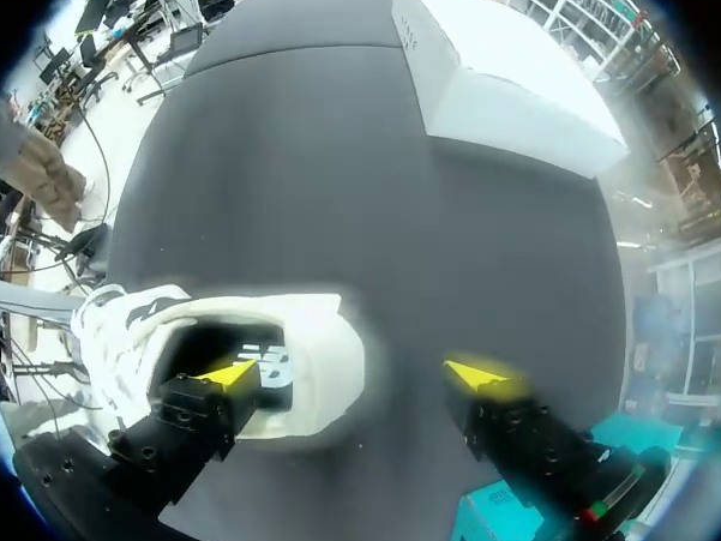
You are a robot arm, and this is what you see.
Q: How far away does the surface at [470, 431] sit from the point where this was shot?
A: ~7.4 cm
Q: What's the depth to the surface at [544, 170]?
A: ~24.1 cm
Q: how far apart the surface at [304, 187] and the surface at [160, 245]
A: ~16.4 cm
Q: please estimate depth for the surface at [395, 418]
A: ~18.5 cm
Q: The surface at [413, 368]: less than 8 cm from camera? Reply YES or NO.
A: NO
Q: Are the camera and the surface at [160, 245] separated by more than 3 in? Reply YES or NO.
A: YES
